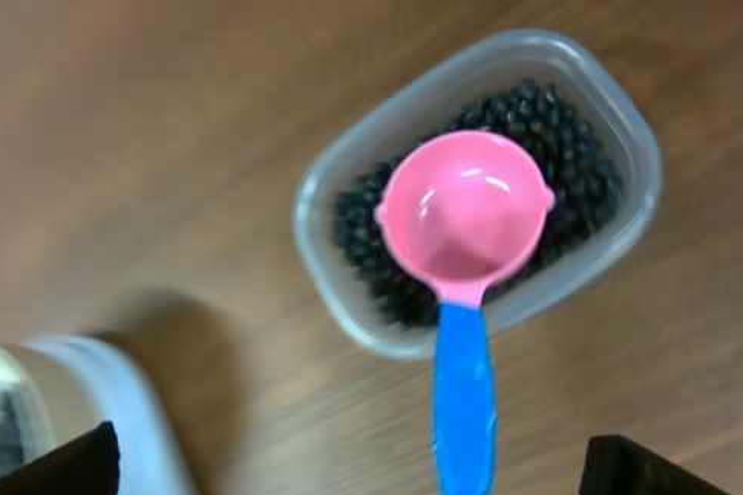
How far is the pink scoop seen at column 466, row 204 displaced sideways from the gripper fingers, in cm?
right: 5.4 centimeters
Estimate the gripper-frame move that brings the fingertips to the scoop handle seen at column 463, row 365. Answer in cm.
right: 4.4 centimeters, down: 5.2 centimeters, forward: 10.5 centimeters
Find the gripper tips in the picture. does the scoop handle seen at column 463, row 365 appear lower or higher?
higher
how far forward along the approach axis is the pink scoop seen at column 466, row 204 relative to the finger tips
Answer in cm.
17.2 centimeters
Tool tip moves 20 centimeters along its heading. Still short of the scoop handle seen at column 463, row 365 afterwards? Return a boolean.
false
